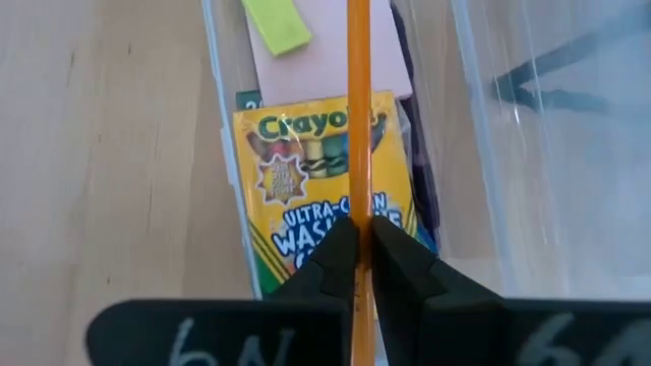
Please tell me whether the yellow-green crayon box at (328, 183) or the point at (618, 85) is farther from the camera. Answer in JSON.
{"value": "point at (618, 85)"}

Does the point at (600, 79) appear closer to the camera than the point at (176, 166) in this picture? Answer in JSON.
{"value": false}

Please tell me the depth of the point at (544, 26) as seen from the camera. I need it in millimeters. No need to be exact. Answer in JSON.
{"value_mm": 228}

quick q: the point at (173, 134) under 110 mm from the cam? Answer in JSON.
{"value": false}

